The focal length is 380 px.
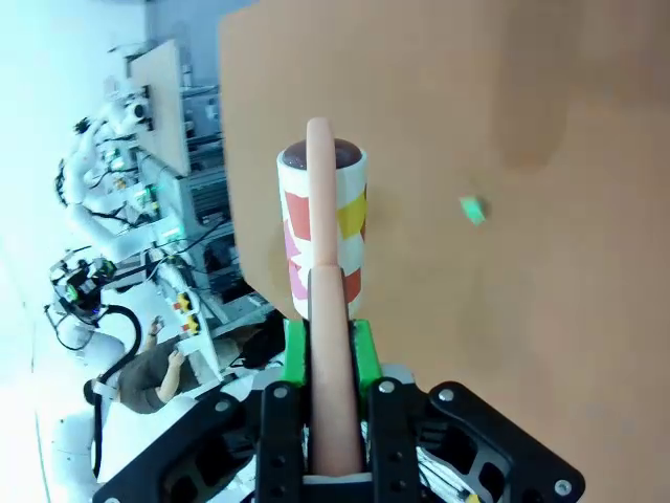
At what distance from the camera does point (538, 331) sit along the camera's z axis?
32.0cm

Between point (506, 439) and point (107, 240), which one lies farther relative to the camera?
point (107, 240)

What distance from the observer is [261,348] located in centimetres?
210.9

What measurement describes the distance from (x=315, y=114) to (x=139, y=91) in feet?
6.119

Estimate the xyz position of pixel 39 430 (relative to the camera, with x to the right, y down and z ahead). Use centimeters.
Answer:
(-287.1, 166.4, 257.1)

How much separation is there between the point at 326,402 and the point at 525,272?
0.268m

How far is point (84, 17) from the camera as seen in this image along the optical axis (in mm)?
3059

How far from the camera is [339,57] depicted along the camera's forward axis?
1.353 ft

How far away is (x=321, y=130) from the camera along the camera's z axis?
0.573 feet

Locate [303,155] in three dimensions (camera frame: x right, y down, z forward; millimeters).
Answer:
(-17, -52, 187)

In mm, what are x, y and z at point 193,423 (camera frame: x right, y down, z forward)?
(-41, 48, 97)

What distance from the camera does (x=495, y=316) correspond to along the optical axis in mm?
357

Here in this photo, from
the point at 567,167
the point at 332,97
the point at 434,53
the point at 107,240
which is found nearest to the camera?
the point at 567,167

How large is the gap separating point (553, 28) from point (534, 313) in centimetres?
24.9

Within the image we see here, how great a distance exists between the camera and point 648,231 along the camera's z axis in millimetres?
213

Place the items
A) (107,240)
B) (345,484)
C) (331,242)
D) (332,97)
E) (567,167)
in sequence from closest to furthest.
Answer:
1. (345,484)
2. (331,242)
3. (567,167)
4. (332,97)
5. (107,240)

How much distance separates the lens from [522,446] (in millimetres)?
82

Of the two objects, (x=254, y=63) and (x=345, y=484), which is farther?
(x=254, y=63)

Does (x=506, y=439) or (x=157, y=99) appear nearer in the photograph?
(x=506, y=439)

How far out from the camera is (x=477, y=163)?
1.056ft

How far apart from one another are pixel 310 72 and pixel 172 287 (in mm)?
2019

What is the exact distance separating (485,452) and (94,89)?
4949mm

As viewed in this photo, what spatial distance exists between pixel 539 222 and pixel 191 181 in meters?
1.530
